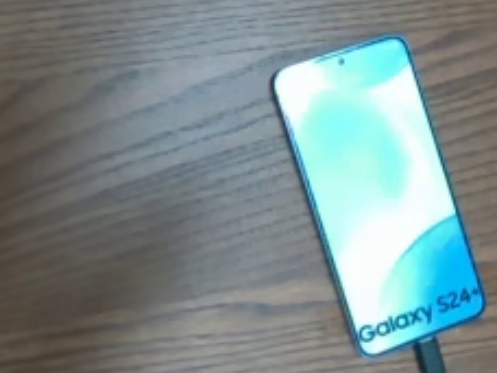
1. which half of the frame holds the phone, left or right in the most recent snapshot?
Right
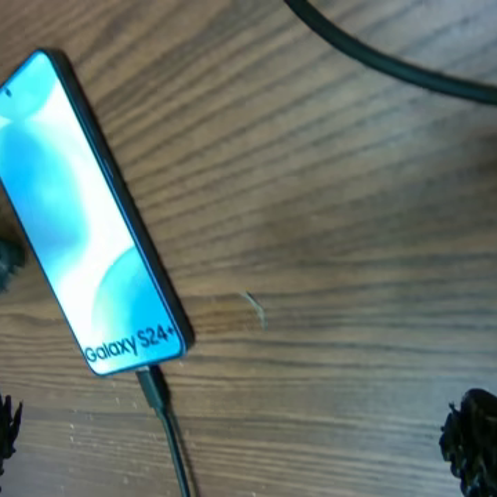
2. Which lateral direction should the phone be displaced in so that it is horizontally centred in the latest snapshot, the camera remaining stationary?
Right
